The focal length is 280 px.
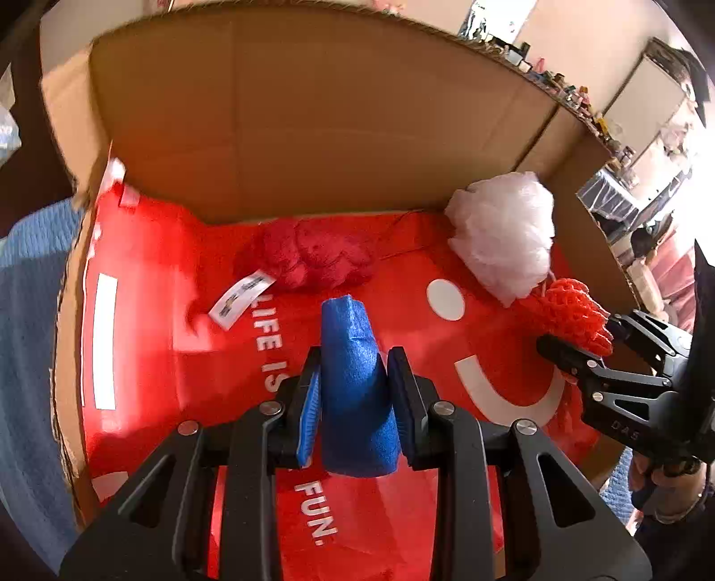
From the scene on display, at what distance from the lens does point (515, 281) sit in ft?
0.558

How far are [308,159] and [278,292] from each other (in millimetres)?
76

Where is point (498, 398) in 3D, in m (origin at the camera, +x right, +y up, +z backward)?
(0.094, -0.075, -0.153)

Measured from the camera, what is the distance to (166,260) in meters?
0.118

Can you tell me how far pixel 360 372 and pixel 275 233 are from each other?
3.23 inches

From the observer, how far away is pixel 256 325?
14.0 centimetres

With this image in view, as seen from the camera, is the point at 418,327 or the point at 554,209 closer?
the point at 418,327

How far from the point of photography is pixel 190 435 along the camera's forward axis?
0.200 ft

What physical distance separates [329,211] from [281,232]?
0.057 metres

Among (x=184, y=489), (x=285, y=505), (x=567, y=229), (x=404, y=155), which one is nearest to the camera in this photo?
(x=184, y=489)

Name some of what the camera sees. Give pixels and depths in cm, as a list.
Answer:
- red bag (179, 321): 11.3 cm
- white tag (241, 299): 12.2 cm

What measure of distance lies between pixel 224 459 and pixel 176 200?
5.39 inches

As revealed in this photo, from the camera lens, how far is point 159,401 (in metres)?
0.089

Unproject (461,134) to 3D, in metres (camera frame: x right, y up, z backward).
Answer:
(0.068, 0.096, -0.147)

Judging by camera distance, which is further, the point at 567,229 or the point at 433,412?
the point at 567,229

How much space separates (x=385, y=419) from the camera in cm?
9.7

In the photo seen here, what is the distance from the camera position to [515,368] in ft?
0.552

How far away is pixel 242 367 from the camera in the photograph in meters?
0.126
